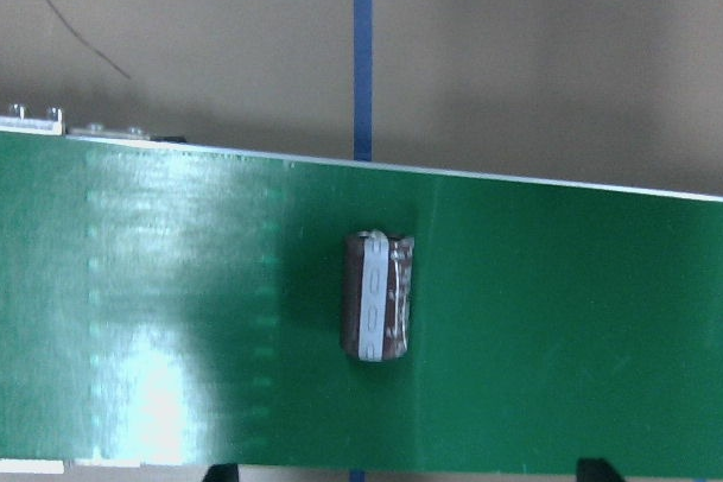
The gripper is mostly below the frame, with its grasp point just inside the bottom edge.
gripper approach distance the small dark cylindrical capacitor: 0.070 meters
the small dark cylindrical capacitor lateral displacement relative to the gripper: left: 0.006 meters
